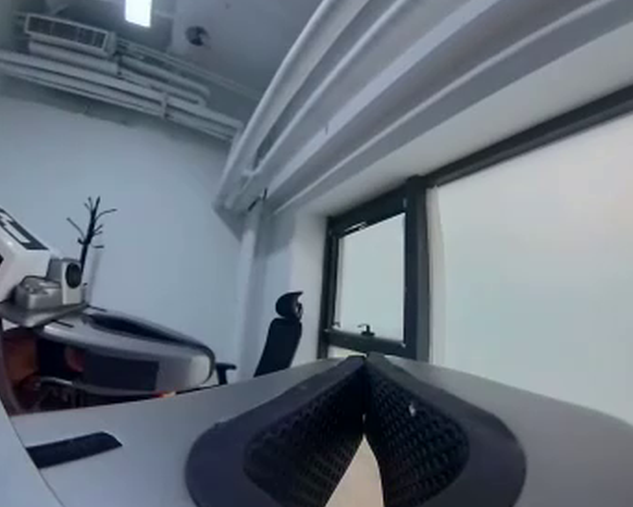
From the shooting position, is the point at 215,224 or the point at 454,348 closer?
the point at 454,348

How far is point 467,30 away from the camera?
69.6cm

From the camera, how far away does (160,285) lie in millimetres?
2455

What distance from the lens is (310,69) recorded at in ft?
3.237

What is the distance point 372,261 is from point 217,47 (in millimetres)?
2469

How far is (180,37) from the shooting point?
2.144 meters

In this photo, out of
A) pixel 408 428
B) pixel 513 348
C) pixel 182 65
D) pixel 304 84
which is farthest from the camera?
pixel 182 65

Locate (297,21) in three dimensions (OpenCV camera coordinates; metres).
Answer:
(-0.232, -1.901, 1.885)

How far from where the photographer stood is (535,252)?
32.86 inches

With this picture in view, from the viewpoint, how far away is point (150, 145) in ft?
8.418

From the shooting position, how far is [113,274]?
227.7 cm

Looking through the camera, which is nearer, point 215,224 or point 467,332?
point 467,332

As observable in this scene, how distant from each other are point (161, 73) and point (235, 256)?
6.526ft

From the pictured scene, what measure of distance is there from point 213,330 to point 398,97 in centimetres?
245.4

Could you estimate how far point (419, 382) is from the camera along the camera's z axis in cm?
8.5

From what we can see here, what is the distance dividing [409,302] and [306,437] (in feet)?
4.221

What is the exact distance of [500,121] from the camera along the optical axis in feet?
2.685

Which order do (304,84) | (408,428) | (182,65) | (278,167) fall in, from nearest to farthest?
1. (408,428)
2. (304,84)
3. (278,167)
4. (182,65)

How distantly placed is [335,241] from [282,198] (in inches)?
27.84

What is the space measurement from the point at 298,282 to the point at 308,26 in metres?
1.588

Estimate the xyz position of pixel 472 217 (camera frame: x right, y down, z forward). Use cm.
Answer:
(69.2, -15.2, 111.3)

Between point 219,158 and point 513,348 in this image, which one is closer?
point 513,348

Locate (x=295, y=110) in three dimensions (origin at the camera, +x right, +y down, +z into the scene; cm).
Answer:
(-13.7, -79.2, 144.7)
